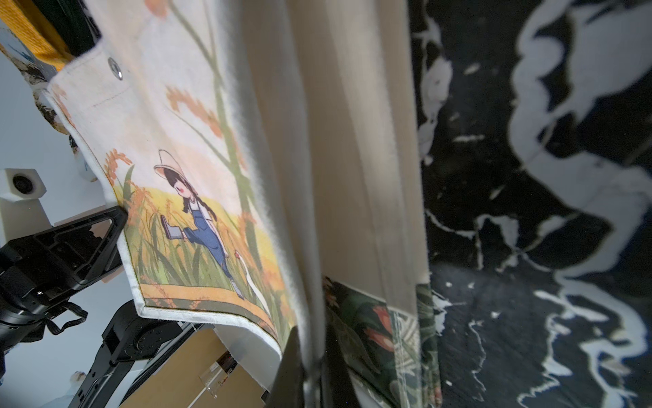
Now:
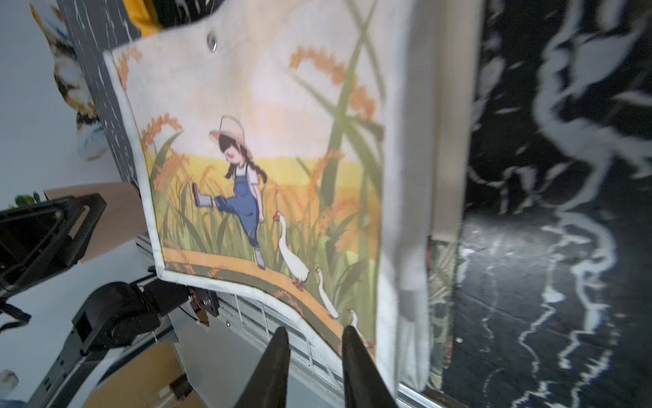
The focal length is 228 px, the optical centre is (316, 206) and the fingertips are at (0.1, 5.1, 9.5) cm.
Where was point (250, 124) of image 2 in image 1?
[181, 162]
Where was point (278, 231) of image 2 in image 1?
[243, 268]
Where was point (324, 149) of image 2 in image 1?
[238, 207]
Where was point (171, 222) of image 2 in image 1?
[145, 256]
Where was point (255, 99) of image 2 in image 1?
[170, 138]
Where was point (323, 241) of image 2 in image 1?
[274, 289]
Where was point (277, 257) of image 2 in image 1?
[250, 292]
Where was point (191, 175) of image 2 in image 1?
[157, 207]
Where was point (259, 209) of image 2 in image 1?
[221, 244]
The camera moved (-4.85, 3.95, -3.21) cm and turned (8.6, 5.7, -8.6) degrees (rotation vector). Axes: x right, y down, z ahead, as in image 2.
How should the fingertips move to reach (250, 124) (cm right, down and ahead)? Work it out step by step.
Same point in image 1: (181, 162)
Lens distortion: small
With the camera's turn undone = (181, 162) rotated by (-8.6, -5.7, 8.6) degrees = (158, 173)
Shift in x = 158 - 250 = -92 px
Pixels from centre = 158 - 316 = -158 px
Depth = (focal length * move right - pixels from centre * move ahead) / shift = (228 * (-4.85) - (-158) * (-3.21)) / (-92) = (-1105.8 - 507.18) / (-92) = -1612.98 / (-92) = 17.5 cm
Right of the camera: about -5.1 cm
Down from the camera: about -5.9 cm
From the fingertips = (right, down, depth) - fingertips = (-5.1, -5.9, 17.5) - (0.1, 5.1, 9.5) = (-5.2, -11.0, 8.0) cm
Between the fingers? no
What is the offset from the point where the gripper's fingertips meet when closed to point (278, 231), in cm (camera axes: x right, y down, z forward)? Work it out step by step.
Same point in image 1: (243, 268)
Lens distortion: small
With the camera's turn undone = (243, 268) rotated by (-8.6, -5.7, 8.6) degrees = (200, 295)
Shift in x = 200 - 278 = -78 px
Pixels from centre = 200 - 316 = -116 px
Depth = (focal length * move right - pixels from centre * move ahead) / shift = (228 * (-4.85) - (-116) * (-3.21)) / (-78) = (-1105.8 - 372.36) / (-78) = -1478.16 / (-78) = 19.0 cm
Right of the camera: about -3.1 cm
Down from the camera: about 1.9 cm
From the fingertips = (right, down, depth) - fingertips = (-3.1, 1.9, 19.0) - (0.1, 5.1, 9.5) = (-3.2, -3.2, 9.5) cm
Between the fingers? no
